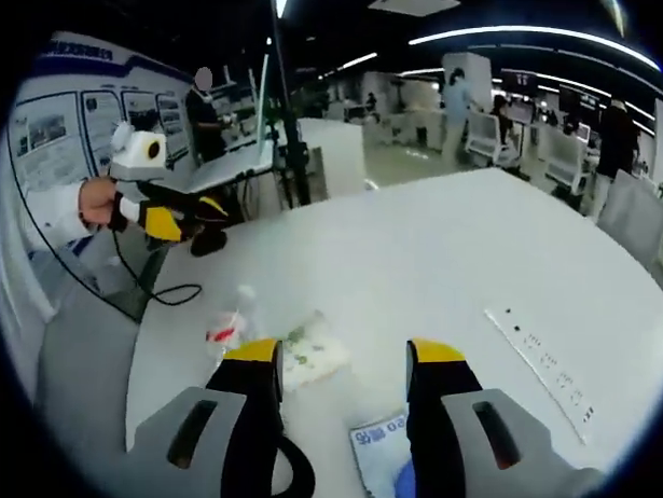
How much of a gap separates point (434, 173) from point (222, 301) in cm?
304.5

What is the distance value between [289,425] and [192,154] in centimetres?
445.1

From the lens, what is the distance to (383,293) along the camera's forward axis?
12.98 inches

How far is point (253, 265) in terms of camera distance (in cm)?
42.2

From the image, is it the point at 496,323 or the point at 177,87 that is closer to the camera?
the point at 496,323

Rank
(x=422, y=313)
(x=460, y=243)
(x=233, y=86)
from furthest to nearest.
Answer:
(x=233, y=86), (x=460, y=243), (x=422, y=313)

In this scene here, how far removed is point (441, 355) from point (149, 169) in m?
0.347

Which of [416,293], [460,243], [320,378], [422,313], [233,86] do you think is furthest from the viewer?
[233,86]

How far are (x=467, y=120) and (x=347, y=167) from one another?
6.868 feet

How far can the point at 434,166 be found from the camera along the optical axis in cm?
293.2

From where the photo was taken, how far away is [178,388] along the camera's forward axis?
220 millimetres

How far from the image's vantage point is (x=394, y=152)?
12.121 feet

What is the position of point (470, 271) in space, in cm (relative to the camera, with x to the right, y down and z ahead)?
(23.3, 4.0, 33.3)

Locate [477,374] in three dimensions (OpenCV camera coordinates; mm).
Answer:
(169, 151, 199)

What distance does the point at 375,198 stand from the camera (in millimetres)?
581

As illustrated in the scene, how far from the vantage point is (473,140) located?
2189mm

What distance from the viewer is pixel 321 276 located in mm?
377

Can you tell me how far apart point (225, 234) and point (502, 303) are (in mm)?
569

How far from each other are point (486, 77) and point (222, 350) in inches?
180.72

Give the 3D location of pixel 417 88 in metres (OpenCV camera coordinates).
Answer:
(1.728, -3.226, 3.547)

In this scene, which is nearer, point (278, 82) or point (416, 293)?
point (416, 293)

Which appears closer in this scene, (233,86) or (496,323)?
(496,323)

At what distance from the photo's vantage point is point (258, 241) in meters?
0.488
